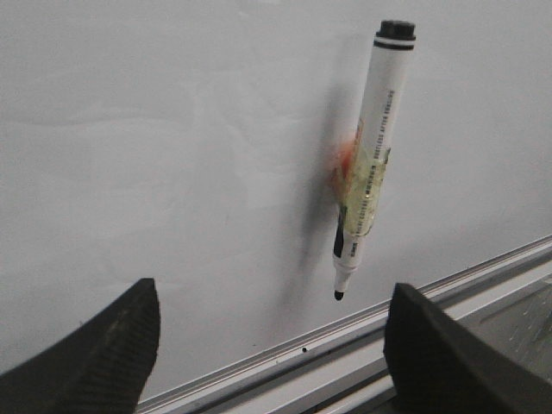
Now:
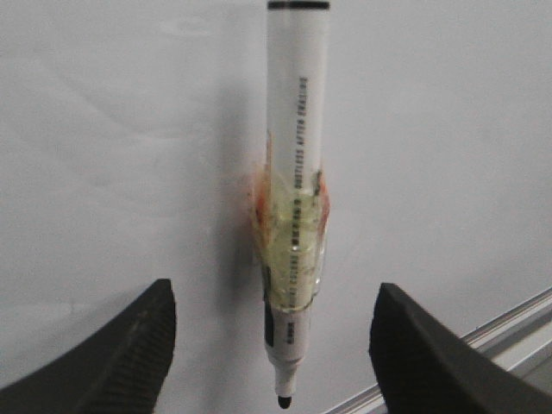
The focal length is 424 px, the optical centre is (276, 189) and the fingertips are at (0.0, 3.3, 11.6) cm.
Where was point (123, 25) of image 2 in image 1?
[286, 50]
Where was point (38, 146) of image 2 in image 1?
[230, 122]
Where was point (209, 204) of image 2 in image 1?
[310, 162]
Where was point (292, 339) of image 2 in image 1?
[354, 254]
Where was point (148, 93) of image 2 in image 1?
[292, 91]
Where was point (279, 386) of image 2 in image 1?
[338, 284]
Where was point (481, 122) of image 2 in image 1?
[492, 105]
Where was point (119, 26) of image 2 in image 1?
[284, 50]
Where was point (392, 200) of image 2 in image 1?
[423, 163]
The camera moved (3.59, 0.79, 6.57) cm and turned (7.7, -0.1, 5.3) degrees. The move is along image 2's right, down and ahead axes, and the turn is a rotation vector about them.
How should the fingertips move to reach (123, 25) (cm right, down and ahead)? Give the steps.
In image 1: (286, 50)
Lens distortion: small
Corrected for the turn = (286, 50) rotated by (-7.7, 0.1, -5.3) degrees = (277, 110)
Shift in x = 277 - 123 = 154 px
Pixels from centre = 277 - 276 = 1 px
Depth = (focal length * move right - pixels from centre * move ahead) / shift = (424 * 3.59 - 1 * 6.57) / 154 = (1522.16 - 6.57) / 154 = 1515.59 / 154 = 9.8 cm
Right of the camera = (x - centre x) * depth / focal length = (123 - 276) * 9.8 / 424 = -3.5 cm
Down from the camera = (y - centre y) * depth / focal length = (25 - 189) * 9.8 / 424 = -3.8 cm
Offset = (right, down, depth) - fingertips = (-3.5, -3.8, 9.8) - (0.0, 3.3, 11.6) = (-3.5, -7.1, -1.8) cm
Between the fingers? no
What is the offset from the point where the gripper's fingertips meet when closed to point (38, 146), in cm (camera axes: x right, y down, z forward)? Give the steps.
In image 1: (230, 122)
Lens distortion: small
Corrected for the turn = (230, 122) rotated by (-7.7, 0.1, -5.3) degrees = (228, 184)
Shift in x = 228 - 38 = 190 px
Pixels from centre = 228 - 276 = -48 px
Depth = (focal length * move right - pixels from centre * move ahead) / shift = (424 * 3.59 - (-48) * 6.57) / 190 = (1522.16 - (-315.36)) / 190 = 1837.52 / 190 = 9.7 cm
Right of the camera = (x - centre x) * depth / focal length = (38 - 276) * 9.7 / 424 = -5.4 cm
Down from the camera = (y - centre y) * depth / focal length = (146 - 189) * 9.7 / 424 = -1.0 cm
Offset = (right, down, depth) - fingertips = (-5.4, -1.0, 9.7) - (0.0, 3.3, 11.6) = (-5.4, -4.3, -1.9) cm
Between the fingers? no
